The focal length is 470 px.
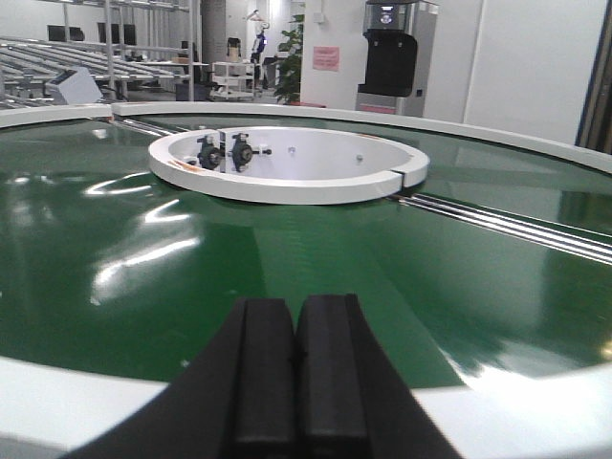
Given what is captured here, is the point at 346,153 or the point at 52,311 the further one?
the point at 346,153

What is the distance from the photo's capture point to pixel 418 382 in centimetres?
37.3

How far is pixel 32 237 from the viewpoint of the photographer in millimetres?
584

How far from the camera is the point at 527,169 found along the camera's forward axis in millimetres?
1151

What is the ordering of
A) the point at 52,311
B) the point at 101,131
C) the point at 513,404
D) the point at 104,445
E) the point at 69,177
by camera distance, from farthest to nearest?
the point at 101,131
the point at 69,177
the point at 52,311
the point at 513,404
the point at 104,445

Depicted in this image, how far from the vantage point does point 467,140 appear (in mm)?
1508

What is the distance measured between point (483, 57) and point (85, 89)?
106.51 inches

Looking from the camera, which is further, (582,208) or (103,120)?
(103,120)

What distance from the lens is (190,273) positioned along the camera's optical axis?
52.1 cm

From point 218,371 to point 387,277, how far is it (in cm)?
47.3

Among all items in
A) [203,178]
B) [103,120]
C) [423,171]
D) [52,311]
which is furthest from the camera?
[103,120]

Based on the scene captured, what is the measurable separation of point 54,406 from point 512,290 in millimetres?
463

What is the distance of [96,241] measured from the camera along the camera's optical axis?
0.59m

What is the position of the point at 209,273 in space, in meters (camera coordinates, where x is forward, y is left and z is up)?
(0.528, 0.099, -0.073)

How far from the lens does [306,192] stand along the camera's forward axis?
0.76m

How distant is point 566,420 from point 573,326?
0.21 m

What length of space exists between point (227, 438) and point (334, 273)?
1.587 feet

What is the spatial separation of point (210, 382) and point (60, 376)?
0.26m

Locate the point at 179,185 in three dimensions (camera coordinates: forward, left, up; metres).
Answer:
(0.811, 0.204, 0.040)

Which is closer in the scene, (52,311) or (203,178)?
(52,311)

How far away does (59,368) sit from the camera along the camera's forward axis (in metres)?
0.36

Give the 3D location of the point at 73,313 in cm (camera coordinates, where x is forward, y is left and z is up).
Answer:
(42.9, 20.4, -9.5)

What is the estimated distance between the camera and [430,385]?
370 millimetres
